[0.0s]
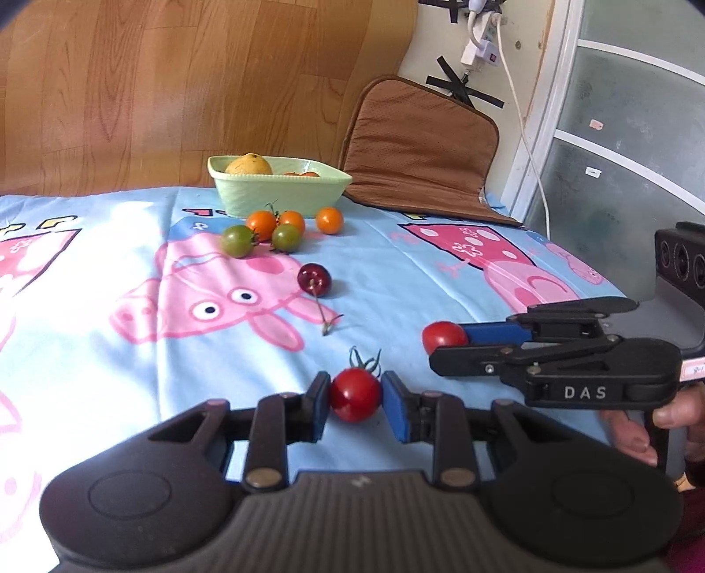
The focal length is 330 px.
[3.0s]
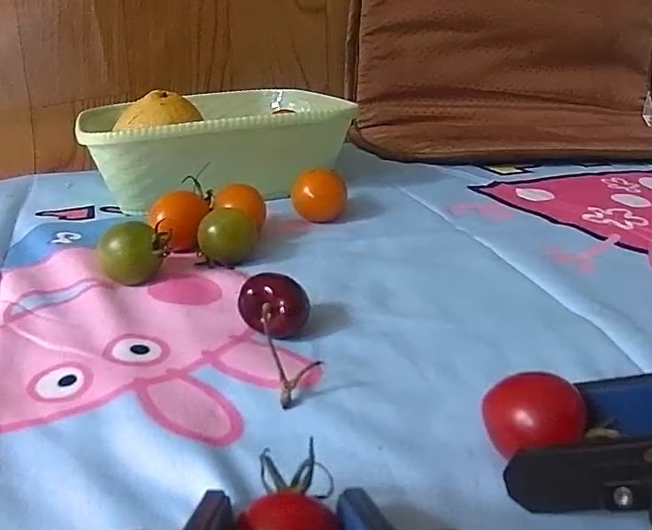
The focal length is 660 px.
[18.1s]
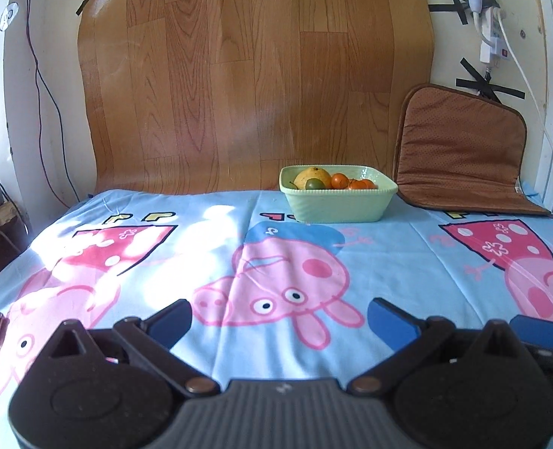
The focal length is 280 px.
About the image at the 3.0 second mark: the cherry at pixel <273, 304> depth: 0.239 metres
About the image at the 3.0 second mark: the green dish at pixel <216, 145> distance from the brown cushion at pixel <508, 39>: 0.381 metres
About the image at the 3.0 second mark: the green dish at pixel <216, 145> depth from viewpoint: 0.367 metres
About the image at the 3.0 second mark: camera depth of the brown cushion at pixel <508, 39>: 0.615 metres
